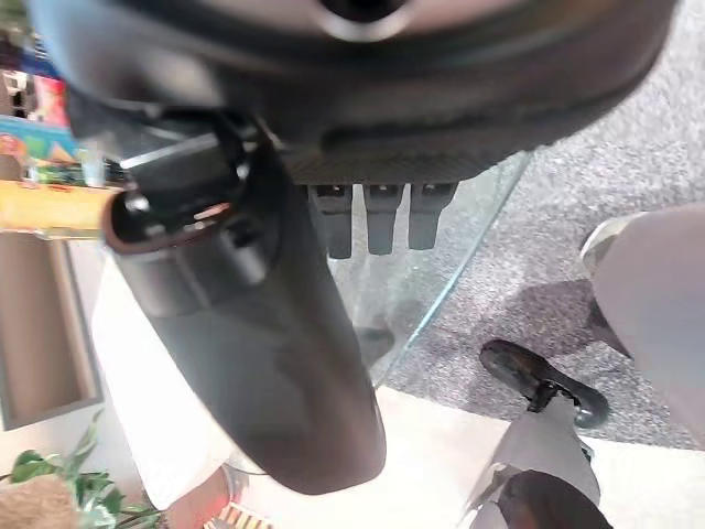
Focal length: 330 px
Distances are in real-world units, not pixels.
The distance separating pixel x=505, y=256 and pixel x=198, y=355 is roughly 0.596 meters.
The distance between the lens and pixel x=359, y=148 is 0.063 meters.
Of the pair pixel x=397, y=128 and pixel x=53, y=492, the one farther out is pixel x=53, y=492.
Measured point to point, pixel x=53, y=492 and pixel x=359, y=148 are 1.334 meters apart.
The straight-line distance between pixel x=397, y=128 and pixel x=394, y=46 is 0.014 meters.
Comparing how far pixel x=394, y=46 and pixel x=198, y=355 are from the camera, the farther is pixel x=198, y=355.
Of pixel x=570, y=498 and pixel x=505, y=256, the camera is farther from pixel x=505, y=256.
